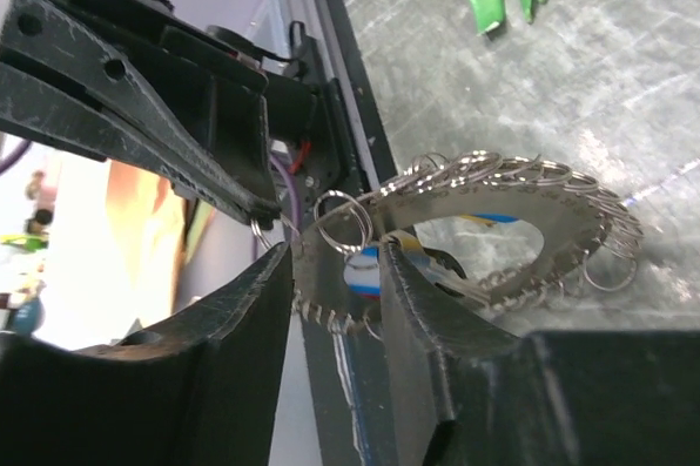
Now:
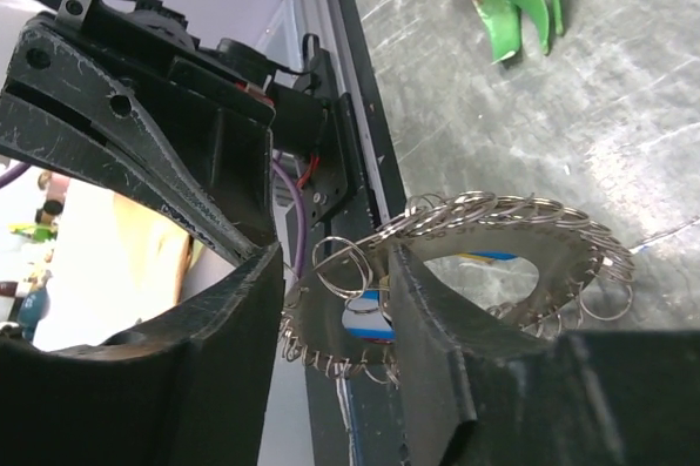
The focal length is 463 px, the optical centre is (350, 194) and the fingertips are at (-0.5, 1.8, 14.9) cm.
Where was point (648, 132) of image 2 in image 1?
[632, 88]
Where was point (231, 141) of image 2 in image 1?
[226, 108]
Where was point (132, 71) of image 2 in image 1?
[123, 38]
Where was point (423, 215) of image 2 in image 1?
[426, 173]
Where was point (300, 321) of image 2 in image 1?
[302, 274]
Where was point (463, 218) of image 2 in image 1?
[465, 178]
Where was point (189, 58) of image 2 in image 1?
[180, 26]
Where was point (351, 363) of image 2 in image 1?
[353, 319]
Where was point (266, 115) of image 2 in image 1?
[258, 83]
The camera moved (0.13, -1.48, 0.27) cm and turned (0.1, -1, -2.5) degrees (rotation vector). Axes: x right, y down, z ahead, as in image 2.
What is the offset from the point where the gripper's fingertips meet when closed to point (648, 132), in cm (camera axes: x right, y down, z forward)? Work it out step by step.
Match in image 1: (632, 88)
Lens distortion: small
Corrected for the turn = (632, 88) rotated by (-0.1, 1, 2.5) degrees = (647, 100)
Shift in y = 100 - 132 = -32 px
Pixels from centre = 100 - 194 = -94 px
Depth = (focal length · move down - pixels from centre · move ahead) / shift = (463 · (-1.48) - (-94) · 0.27) / (-32) = (-685.24 - (-25.38)) / (-32) = -659.86 / (-32) = 20.6 cm
Right of the camera = (x - centre x) · depth / focal length = (648 - 350) · 20.6 / 463 = 13.3 cm
Down from the camera = (y - centre y) · depth / focal length = (132 - 194) · 20.6 / 463 = -2.8 cm
From the fingertips = (right, down, depth) - fingertips = (13.3, -2.8, 20.6) - (-0.5, 1.8, 14.9) = (13.8, -4.6, 5.7) cm
Is that point where the fingertips would close? no
